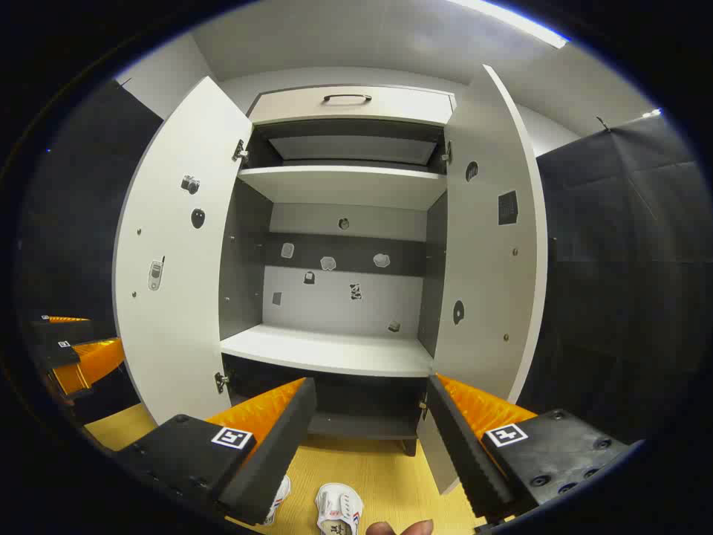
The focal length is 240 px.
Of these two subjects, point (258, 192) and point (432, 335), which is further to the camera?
point (258, 192)

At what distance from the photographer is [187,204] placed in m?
0.32

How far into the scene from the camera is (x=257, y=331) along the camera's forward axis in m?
0.62

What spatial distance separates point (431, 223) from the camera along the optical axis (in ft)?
2.10

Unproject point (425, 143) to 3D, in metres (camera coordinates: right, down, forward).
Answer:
(0.178, -0.377, 0.539)

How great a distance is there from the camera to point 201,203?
35.5 cm

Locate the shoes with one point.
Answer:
(337, 509)

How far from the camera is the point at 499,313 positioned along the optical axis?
220mm

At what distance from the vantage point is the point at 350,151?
64.3 centimetres

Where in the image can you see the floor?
(382, 468)

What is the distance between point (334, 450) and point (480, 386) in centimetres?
49.5

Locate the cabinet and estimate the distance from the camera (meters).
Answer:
[337,349], 0.533 meters

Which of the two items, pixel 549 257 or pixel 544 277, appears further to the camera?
pixel 549 257

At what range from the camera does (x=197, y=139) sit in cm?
28.3

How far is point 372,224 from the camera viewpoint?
0.72 m

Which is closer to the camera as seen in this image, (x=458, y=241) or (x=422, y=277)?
(x=458, y=241)

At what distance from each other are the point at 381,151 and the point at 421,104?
22.3 centimetres

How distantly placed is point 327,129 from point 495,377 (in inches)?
25.45

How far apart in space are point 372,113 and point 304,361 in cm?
62.4

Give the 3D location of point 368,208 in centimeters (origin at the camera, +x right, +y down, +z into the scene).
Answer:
(3.7, -21.0, 72.6)

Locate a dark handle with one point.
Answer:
(347,96)
